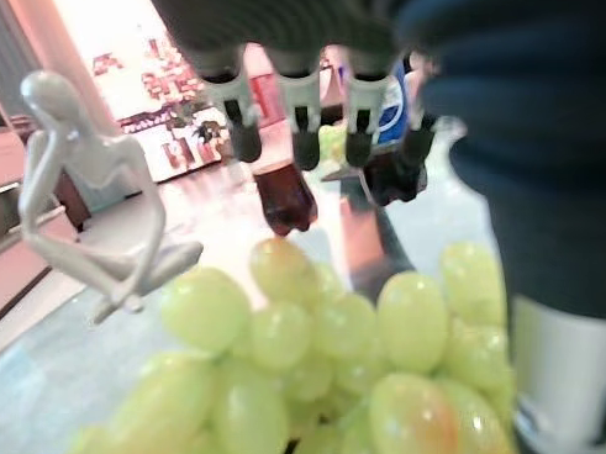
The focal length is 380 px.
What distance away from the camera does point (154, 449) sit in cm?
10.7

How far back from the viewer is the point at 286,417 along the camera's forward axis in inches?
5.26

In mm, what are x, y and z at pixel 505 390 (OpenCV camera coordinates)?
(64, 52, 115)

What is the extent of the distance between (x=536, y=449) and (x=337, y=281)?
3.76 inches

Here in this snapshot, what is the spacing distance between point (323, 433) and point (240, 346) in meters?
0.053

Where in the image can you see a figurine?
[91,202]

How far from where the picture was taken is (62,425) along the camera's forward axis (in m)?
0.213

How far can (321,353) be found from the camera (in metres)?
0.136

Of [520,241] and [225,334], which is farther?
[225,334]

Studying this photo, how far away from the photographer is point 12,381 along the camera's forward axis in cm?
27.6

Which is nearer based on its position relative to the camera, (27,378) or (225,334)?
(225,334)

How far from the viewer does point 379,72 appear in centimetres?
12.2

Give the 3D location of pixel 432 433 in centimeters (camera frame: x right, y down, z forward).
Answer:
(3.6, 5.8, 10.1)

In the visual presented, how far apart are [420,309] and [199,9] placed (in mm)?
110

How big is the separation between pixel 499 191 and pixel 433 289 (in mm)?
96

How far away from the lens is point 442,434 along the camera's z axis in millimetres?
102

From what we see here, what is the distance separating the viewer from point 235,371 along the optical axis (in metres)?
0.130

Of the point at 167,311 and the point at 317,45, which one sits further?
the point at 167,311
